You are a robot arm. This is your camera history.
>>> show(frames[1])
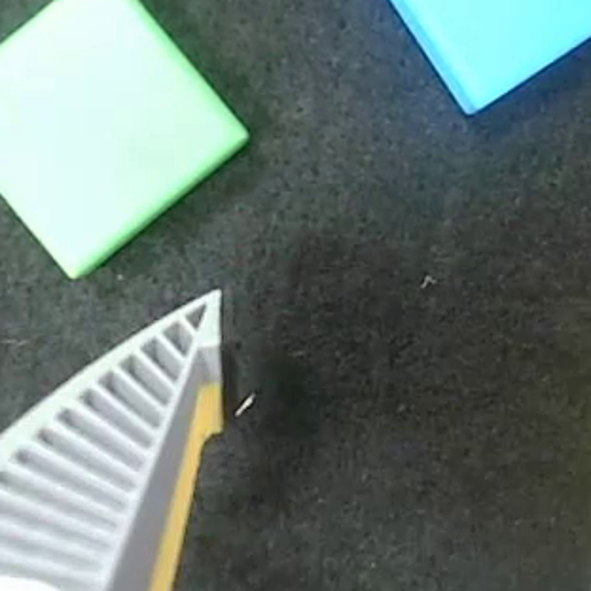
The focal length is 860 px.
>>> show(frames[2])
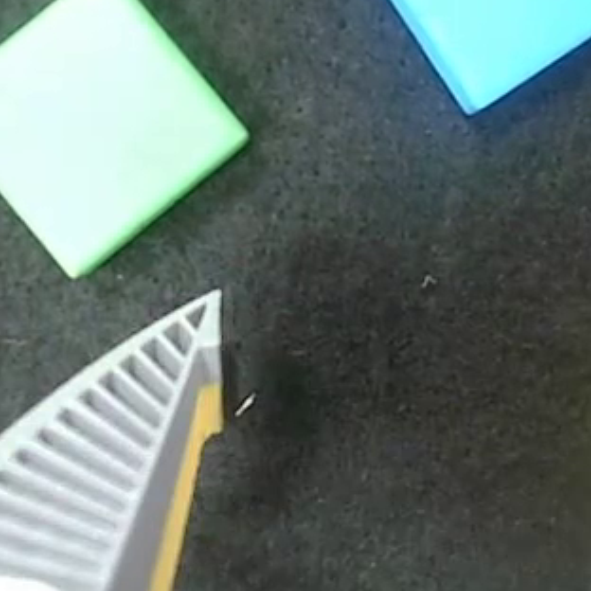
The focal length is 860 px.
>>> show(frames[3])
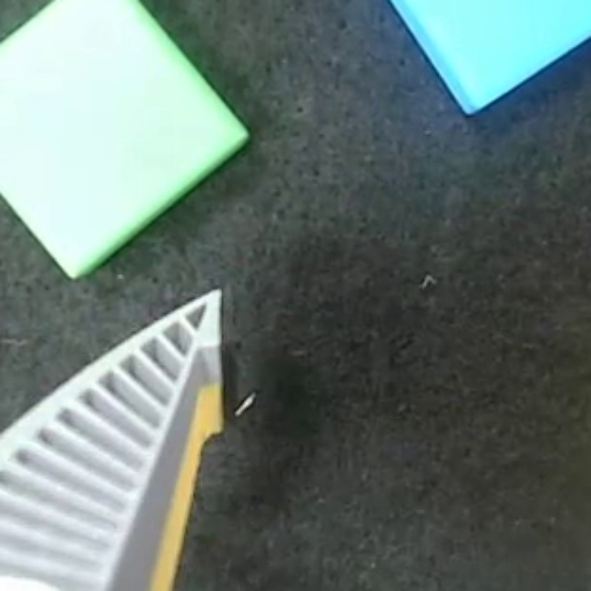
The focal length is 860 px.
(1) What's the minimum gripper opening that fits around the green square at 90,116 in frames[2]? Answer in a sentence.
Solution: Width-wise, the green square at 90,116 in frames[2] comes in at 35 mm.
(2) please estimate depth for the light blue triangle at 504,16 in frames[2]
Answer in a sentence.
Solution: The photo places the light blue triangle at 504,16 in frames[2] at a depth of 133 mm.
